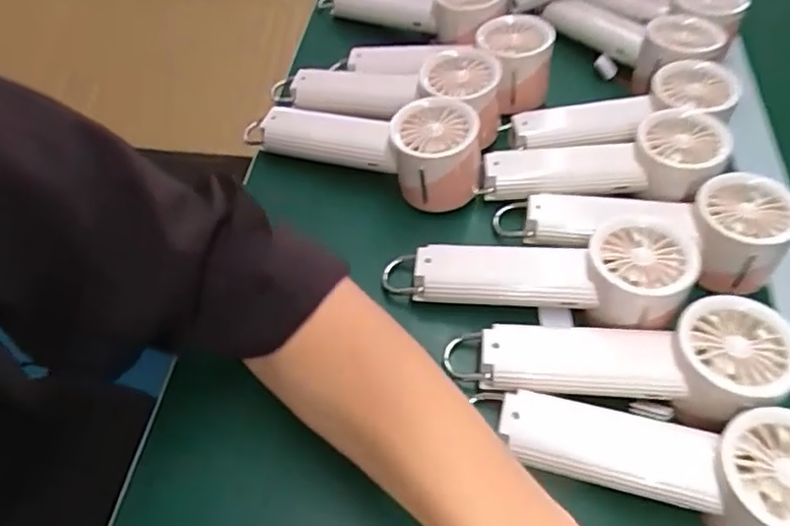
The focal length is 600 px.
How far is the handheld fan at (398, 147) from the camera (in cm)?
46.7
